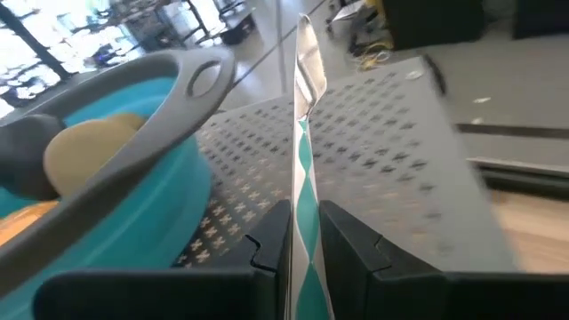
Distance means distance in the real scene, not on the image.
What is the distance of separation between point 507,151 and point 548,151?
13.3 centimetres

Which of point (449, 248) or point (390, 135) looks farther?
point (390, 135)

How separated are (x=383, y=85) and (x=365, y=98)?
17mm

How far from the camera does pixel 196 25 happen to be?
154.88 inches

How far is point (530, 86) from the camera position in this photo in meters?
1.453

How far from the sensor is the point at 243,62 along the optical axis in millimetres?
3345

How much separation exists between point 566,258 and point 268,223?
269 millimetres

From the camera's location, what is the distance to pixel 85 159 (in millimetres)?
146

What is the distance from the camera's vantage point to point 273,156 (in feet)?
0.634

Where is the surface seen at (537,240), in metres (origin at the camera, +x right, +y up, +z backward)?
(0.211, -0.065, -0.237)

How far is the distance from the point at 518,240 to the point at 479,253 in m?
0.188

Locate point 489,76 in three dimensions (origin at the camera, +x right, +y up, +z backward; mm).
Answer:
(1175, 487, -1622)

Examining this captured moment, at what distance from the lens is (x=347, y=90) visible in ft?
0.710

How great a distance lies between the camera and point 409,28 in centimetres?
196.3

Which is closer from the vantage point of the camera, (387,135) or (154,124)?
(154,124)

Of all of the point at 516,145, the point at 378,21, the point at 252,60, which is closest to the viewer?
the point at 516,145

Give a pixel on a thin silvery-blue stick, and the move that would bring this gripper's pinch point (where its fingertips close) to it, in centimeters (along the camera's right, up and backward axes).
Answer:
(302,169), offset (-0.2, 1.6, -0.6)

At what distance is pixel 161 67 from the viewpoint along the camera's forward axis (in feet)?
0.693
